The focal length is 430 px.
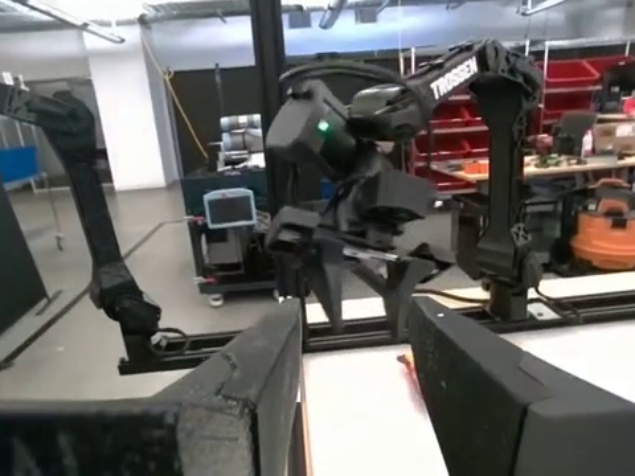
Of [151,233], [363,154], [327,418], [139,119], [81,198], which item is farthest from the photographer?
[139,119]

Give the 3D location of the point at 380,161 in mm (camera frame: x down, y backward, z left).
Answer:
(-76, -431, -63)

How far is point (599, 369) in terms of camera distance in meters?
0.588

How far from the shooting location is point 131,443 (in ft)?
0.116

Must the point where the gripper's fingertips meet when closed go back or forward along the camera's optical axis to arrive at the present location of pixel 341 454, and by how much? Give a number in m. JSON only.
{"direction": "forward", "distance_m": 0.365}

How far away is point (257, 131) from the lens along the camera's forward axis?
2655 mm

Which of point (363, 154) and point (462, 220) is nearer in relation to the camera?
point (363, 154)

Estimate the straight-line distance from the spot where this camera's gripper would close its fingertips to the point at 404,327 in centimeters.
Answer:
29.4

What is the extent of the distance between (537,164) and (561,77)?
6.010ft

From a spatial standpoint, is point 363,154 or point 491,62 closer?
point 363,154

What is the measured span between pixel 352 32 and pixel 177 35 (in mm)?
1986

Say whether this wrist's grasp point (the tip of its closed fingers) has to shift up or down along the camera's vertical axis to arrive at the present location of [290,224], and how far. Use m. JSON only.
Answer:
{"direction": "up", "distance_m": 0.031}

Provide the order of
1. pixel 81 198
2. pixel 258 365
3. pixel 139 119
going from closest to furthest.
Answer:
pixel 258 365, pixel 81 198, pixel 139 119

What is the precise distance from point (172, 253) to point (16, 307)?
1.346 metres

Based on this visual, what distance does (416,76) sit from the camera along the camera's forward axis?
1.661 ft

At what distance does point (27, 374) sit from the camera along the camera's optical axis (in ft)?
7.234

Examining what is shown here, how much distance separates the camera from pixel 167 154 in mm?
5423

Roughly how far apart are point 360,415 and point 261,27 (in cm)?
50.2

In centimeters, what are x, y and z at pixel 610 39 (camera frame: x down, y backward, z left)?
(-203.0, -437.0, -298.6)

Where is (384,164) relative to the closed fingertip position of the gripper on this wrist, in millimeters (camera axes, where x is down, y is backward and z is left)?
(-93, -324, -58)

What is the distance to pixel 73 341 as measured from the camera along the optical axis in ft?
8.292

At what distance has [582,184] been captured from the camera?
303.3 cm

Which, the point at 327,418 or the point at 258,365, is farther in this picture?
the point at 327,418

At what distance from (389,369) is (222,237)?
2296 mm

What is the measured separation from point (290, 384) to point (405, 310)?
0.318 metres

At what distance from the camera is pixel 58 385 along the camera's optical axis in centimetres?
209.9

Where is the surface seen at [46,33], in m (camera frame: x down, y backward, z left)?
(-2.255, -4.657, 2.988)
